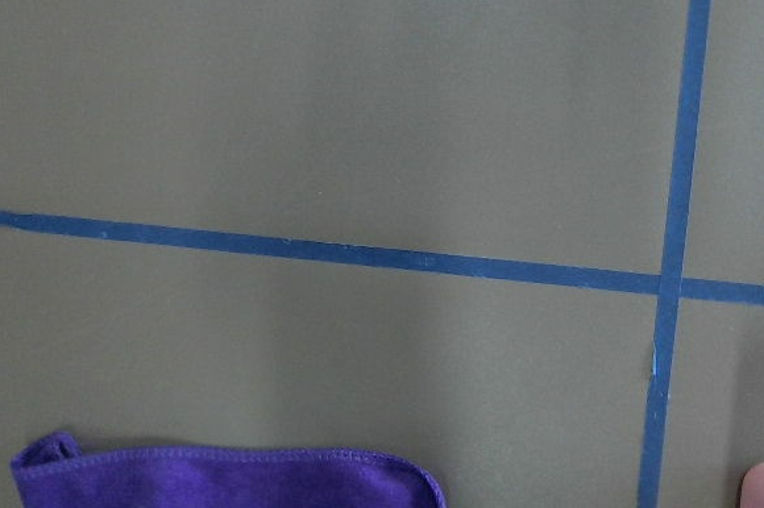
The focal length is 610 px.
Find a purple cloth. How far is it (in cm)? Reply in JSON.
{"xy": [54, 475], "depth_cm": 31.1}
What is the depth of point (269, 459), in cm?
31.3
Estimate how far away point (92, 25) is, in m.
0.32
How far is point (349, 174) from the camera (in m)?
0.31
